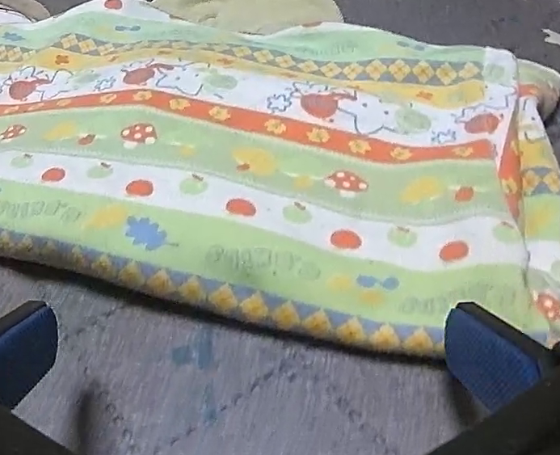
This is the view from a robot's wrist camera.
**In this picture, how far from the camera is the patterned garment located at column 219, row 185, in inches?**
7.8 inches

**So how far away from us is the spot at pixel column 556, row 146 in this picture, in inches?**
9.5 inches

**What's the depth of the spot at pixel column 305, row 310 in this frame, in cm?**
17.4 centimetres

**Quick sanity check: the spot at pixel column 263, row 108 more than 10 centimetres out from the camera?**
yes

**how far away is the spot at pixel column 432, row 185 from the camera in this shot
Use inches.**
7.9 inches

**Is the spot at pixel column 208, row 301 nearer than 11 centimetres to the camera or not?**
no

